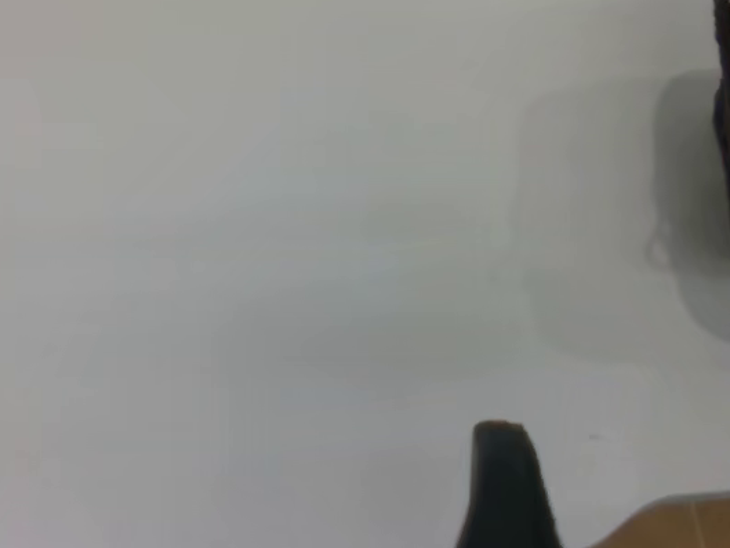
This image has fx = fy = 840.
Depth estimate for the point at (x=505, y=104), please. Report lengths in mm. 592mm
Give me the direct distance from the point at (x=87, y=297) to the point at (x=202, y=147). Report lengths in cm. 13cm
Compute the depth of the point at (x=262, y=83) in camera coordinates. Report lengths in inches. 24in
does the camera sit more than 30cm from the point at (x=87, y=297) yep
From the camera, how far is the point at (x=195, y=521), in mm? 469mm
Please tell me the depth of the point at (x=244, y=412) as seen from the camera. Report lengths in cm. 50cm
